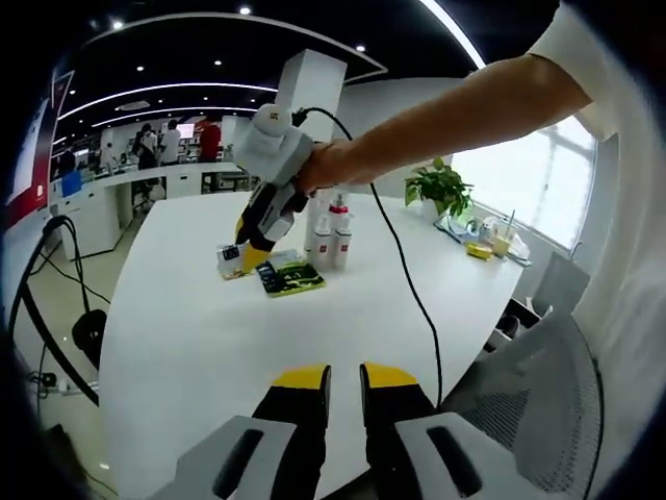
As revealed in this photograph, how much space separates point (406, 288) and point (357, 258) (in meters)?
0.15

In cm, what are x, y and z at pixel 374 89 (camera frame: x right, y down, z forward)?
(49.4, -279.6, 267.4)

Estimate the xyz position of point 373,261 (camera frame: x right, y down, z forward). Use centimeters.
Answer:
(7.6, -0.5, 55.6)

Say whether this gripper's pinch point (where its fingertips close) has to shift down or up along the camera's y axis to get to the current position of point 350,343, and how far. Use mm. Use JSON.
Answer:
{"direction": "down", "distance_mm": 63}

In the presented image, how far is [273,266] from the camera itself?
1.446 ft

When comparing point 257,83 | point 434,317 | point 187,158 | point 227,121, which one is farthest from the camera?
point 227,121

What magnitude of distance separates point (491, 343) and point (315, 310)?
0.53m

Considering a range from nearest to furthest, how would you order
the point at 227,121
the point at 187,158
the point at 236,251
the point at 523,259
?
the point at 236,251, the point at 523,259, the point at 187,158, the point at 227,121

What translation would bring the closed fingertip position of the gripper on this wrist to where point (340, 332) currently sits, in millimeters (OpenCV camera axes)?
(-1, 52, 194)

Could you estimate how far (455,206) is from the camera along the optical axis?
3.674 feet

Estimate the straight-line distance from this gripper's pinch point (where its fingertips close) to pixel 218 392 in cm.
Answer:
17.7

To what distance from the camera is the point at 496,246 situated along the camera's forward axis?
0.84 meters

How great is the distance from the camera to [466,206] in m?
1.08

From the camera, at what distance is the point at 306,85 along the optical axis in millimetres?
2071

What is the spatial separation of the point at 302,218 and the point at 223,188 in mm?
3395

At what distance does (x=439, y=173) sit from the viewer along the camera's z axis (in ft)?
3.44

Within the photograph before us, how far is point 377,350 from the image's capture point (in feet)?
0.97

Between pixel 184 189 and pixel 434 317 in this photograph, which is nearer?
pixel 434 317

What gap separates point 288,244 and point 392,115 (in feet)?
9.96

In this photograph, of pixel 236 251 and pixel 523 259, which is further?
pixel 523 259

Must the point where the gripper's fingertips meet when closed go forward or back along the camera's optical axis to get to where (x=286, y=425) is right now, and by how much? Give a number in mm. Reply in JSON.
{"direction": "back", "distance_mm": 66}

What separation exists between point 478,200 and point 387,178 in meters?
1.29

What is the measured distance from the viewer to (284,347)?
272 millimetres

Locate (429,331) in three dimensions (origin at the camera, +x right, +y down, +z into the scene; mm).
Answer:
(150, 118, 350)

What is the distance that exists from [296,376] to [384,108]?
139.17 inches

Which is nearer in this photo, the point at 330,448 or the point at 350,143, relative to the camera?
the point at 330,448

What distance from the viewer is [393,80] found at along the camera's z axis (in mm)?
2403
